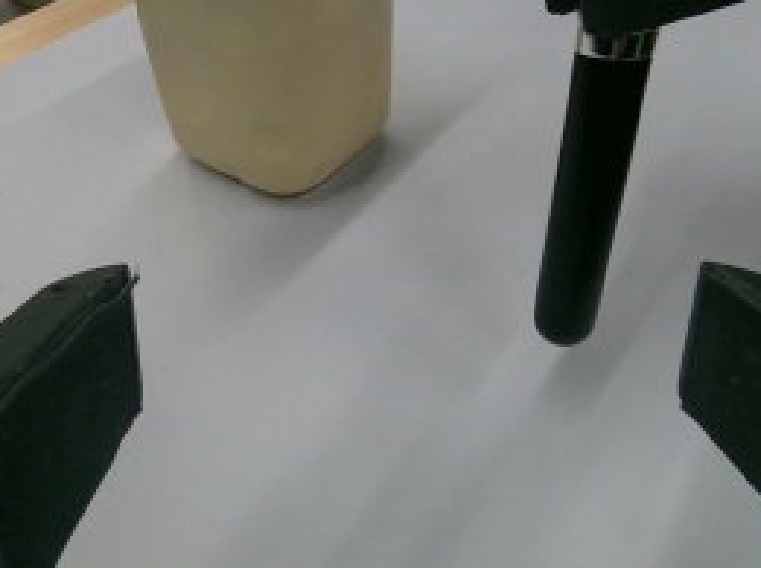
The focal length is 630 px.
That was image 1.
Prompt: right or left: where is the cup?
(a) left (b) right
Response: a

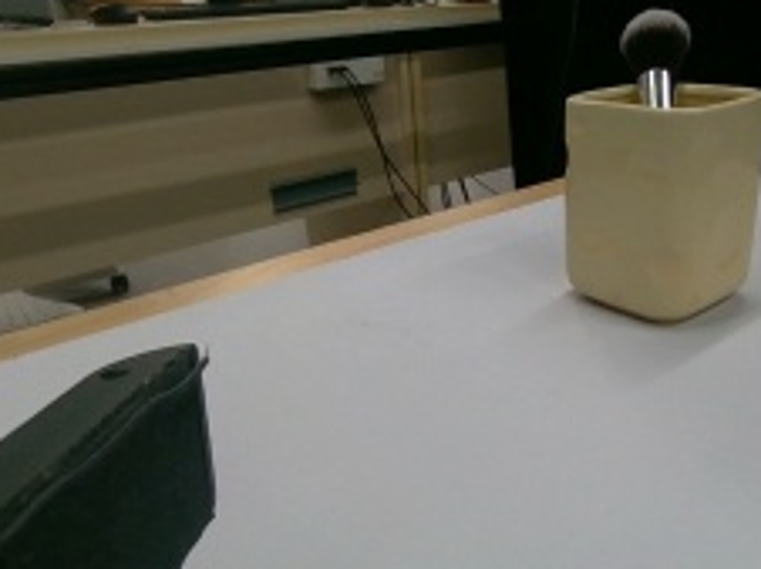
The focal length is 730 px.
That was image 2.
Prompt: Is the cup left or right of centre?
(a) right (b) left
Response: a

